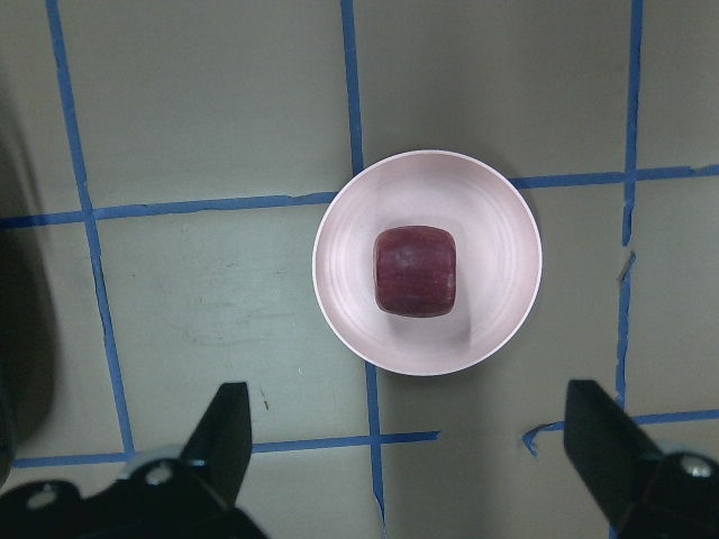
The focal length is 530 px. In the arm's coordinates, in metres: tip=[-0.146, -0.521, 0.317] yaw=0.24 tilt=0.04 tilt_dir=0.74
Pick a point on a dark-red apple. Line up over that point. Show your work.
Dark-red apple: at (416, 271)
Spot straight below the gripper: (378, 258)
Error right in the image ≈ 0.028 m
Error up in the image ≈ -0.008 m
Image right, in the arm's axes = (cos(yaw), sin(yaw)) = (cos(0.24), sin(0.24)) = (0.971, 0.238)
Image up, in the arm's axes = (-sin(yaw), cos(yaw)) = (-0.238, 0.971)
Move = error right × image right + error up × image up = 0.028 × (0.971, 0.238) + (-0.008) × (-0.238, 0.971) = (0.029, -0.001) m
Goal = tip + move = (-0.146, -0.521) + (0.029, -0.001) = (-0.117, -0.522) m
Distance to move = √(0.029² + (-0.001)²) = 0.029 m
Lined up already (within 0.02 m)? 0.029 ≥ 0.02, so no
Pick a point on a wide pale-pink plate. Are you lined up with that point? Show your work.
Wide pale-pink plate: at (500, 271)
Spot straight below the gripper: (378, 258)
Error right in the image ≈ 0.110 m
Error up in the image ≈ -0.024 m
Image right, in the arm's axes = (cos(yaw), sin(yaw)) = (cos(0.24), sin(0.24)) = (0.971, 0.238)
Image up, in the arm's axes = (-sin(yaw), cos(yaw)) = (-0.238, 0.971)
Move = error right × image right + error up × image up = 0.110 × (0.971, 0.238) + (-0.024) × (-0.238, 0.971) = (0.113, 0.003) m
Goal = tip + move = (-0.146, -0.521) + (0.113, 0.003) = (-0.033, -0.518) m
Distance to move = √(0.113² + 0.003²) = 0.113 m
Lined up (within 0.02 m)? 0.113 ≥ 0.02, so no
